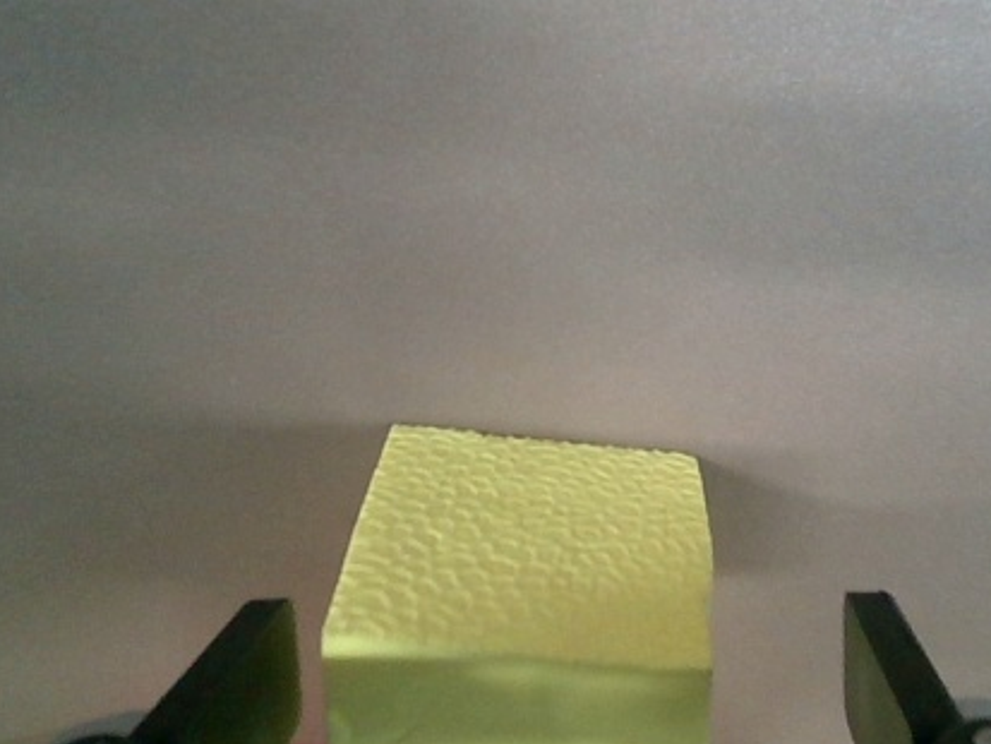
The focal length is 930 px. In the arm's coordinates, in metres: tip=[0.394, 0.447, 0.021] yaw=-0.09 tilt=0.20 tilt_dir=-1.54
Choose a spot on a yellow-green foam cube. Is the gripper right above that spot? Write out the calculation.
Yellow-green foam cube: pixel (521, 618)
Spot straight below the gripper: (573, 608)
Offset right in the image: about -0.006 m
Offset up in the image: about 0.019 m
Image right, in the arm's axes = (cos(yaw), sin(yaw)) = (cos(-0.09), sin(-0.09)) = (0.996, -0.090)
Image up, in the arm's axes = (-sin(yaw), cos(yaw)) = (0.090, 0.996)
Move = offset right * image right + offset up * image up = -0.006 * (0.996, -0.090) + 0.019 * (0.090, 0.996) = (-0.004, 0.019) m
Goal = tip + move = (0.394, 0.447) + (-0.004, 0.019) = (0.390, 0.466) m
Length of the move = sqrt((-0.004)^2 + 0.019^2) = 0.019 m
Lined up (within 0.02 m)? 0.019 < 0.02, so yes
